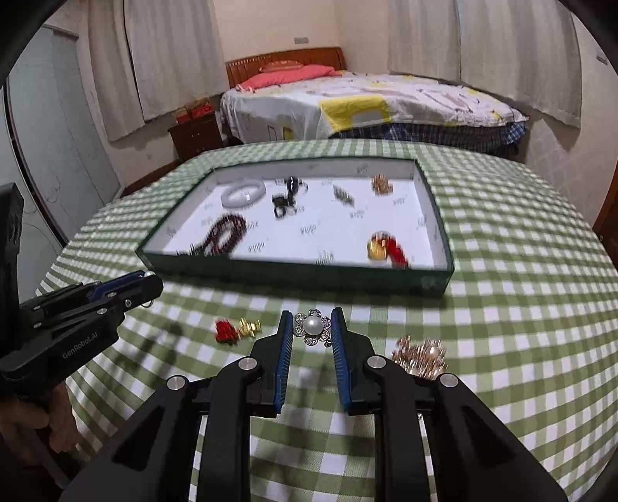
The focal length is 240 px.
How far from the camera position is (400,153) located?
44.0 cm

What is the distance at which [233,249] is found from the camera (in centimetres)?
25.9

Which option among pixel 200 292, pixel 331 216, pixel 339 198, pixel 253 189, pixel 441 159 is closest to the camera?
pixel 200 292

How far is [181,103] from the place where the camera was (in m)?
1.763

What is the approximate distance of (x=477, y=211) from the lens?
0.251 metres

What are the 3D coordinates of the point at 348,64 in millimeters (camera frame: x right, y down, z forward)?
(456, -2232, 2180)

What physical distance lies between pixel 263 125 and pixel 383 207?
3.038 feet

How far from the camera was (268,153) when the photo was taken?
1.740 ft

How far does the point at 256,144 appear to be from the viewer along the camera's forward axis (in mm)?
615

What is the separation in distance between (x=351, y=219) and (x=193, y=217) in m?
0.233

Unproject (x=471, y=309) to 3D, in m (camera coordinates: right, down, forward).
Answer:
(0.137, 0.048, 0.163)

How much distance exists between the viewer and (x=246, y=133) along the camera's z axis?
1.365 metres

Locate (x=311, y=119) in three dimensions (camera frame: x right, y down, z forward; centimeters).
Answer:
(0.5, -35.5, 57.6)

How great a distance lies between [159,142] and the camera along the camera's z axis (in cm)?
198.7

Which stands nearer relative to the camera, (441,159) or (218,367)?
(218,367)

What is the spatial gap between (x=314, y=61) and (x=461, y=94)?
77.13 inches

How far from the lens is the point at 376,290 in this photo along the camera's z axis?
18.8cm

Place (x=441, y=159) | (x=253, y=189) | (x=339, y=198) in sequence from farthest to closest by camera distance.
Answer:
1. (x=441, y=159)
2. (x=253, y=189)
3. (x=339, y=198)

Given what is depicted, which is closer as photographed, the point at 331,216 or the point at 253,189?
the point at 331,216

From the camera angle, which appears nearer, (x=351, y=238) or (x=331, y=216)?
(x=351, y=238)

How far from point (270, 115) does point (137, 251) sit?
82.0 cm

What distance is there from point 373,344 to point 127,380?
227 mm

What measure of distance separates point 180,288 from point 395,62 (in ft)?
7.747
